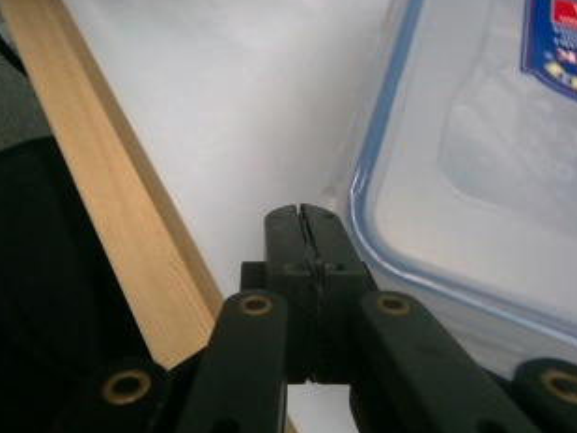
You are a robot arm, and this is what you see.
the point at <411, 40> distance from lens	0.222 m.
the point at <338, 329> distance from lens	0.080 m.
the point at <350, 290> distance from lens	0.080 m.
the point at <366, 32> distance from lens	0.225 m.
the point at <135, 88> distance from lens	0.192 m.
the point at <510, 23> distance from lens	0.234 m.
